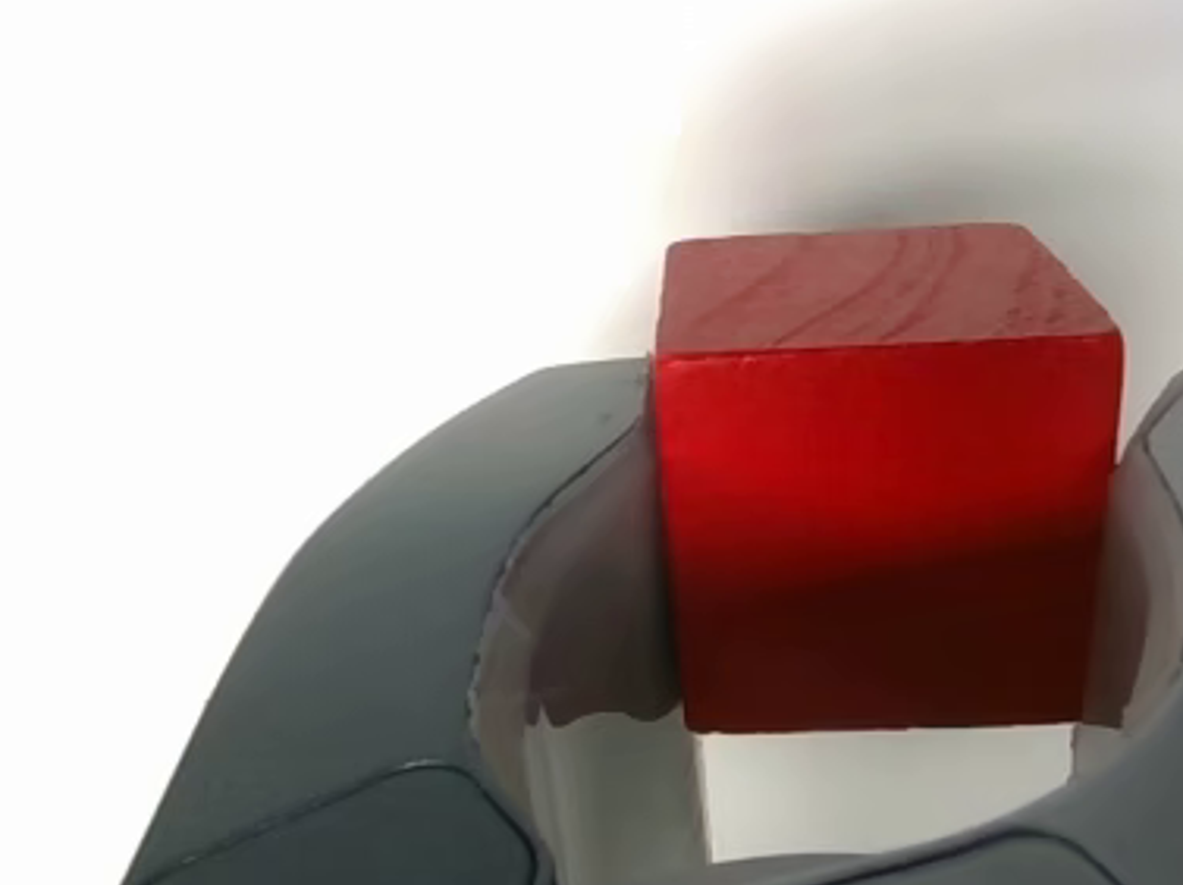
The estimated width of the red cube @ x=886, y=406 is 3.8 centimetres.
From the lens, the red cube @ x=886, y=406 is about 10.1 centimetres away.
